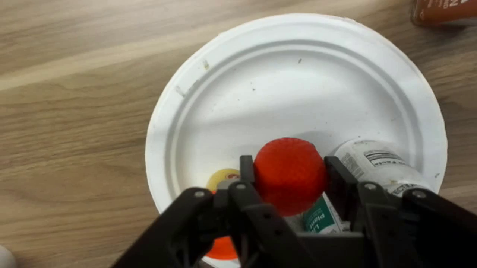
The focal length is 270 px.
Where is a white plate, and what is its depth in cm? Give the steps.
Position in the image: (300, 75)
Opposite edges: (151, 118), (435, 97)
Apparent span = √((435 − 151)² + (118 − 97)²) = 285 px
True span ≈ 19.3 cm
Depth = focal length × true span ÷ apparent span = 270 × 19.3 ÷ 285 = 18.3 cm
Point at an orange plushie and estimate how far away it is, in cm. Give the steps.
Position in the image: (288, 164)
Opposite edges: (282, 138), (298, 213)
Apparent span = √((298 − 282)² + (213 − 138)²) = 77 px
True span ≈ 4.6 cm
Depth = focal length × true span ÷ apparent span = 270 × 4.6 ÷ 77 = 16.1 cm
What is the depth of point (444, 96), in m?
0.20
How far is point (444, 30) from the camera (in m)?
0.19
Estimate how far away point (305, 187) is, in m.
0.15
